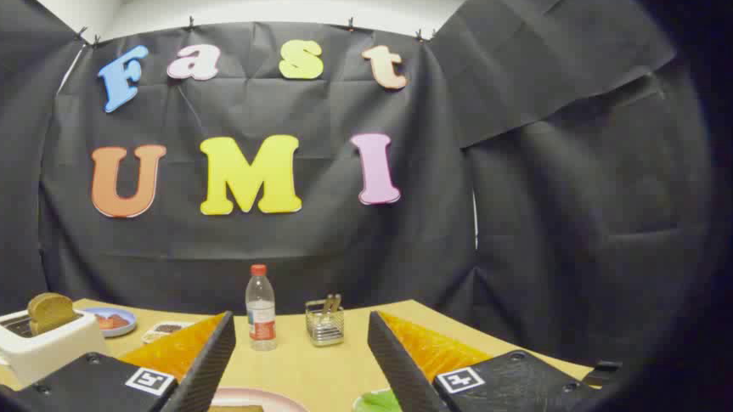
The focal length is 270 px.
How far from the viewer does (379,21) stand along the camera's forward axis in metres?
1.214

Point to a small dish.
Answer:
(166, 329)

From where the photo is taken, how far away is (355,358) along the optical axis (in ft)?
1.589

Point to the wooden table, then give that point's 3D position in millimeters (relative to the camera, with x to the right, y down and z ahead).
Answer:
(303,375), at (-94, 363, 405)

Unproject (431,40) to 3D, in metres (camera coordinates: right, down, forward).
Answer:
(0.426, -1.034, 1.230)

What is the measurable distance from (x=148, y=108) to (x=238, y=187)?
55.7 centimetres

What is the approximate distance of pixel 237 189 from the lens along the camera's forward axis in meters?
0.880

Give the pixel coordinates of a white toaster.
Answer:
[40,345]

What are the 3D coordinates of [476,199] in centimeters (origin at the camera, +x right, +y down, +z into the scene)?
(48.8, -2.8, 114.0)

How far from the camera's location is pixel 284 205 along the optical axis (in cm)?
93.6

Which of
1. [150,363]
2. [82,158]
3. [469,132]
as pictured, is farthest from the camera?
[469,132]

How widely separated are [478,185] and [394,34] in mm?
1008

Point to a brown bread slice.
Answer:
(51,312)

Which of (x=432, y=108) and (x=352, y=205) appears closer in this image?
(x=352, y=205)

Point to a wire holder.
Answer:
[324, 322]

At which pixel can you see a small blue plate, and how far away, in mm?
(112, 321), 405 mm

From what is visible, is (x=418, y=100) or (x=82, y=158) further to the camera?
(x=418, y=100)

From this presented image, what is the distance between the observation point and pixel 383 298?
1040 mm

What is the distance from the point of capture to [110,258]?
62.4cm

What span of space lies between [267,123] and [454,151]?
0.806m

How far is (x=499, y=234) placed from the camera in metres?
1.018

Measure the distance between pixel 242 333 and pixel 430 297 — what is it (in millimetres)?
769

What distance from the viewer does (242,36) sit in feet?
3.043
